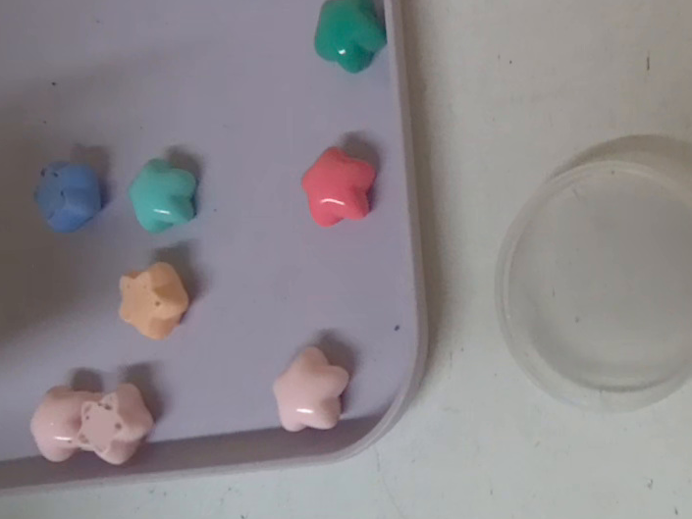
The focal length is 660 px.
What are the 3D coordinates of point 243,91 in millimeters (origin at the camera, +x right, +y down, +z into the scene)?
(-32, -56, 257)

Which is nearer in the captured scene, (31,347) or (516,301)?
(516,301)

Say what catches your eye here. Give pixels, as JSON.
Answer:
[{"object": "clear lid", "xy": [622, 270]}]

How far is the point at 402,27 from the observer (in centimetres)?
22.5

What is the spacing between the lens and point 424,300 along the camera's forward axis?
206 mm

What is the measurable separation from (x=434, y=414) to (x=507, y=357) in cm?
2.9

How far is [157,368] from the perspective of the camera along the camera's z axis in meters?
0.264

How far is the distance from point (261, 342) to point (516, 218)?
97 mm

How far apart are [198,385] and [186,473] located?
1.12 inches

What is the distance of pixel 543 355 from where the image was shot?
0.188 metres

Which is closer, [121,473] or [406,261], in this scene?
[406,261]

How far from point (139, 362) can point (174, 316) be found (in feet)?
0.088

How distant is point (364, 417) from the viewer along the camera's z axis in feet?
0.708

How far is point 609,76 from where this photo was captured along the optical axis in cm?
18.6

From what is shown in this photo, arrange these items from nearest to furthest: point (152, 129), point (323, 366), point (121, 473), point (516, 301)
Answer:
point (516, 301)
point (323, 366)
point (121, 473)
point (152, 129)

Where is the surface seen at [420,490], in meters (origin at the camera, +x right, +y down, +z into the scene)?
(0.024, 0.067, 0.205)

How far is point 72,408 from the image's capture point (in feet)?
0.891

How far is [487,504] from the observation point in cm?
19.2
